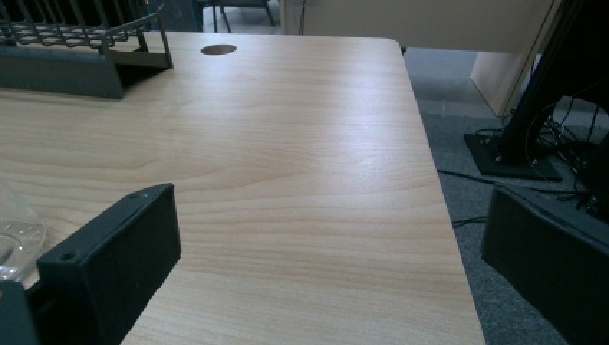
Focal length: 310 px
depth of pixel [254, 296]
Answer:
roughly 0.143 m
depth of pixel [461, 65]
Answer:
roughly 2.193 m
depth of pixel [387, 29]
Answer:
roughly 1.491 m
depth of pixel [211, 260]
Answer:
roughly 0.158 m
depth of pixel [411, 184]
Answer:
roughly 0.203 m
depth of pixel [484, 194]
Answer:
roughly 1.142 m
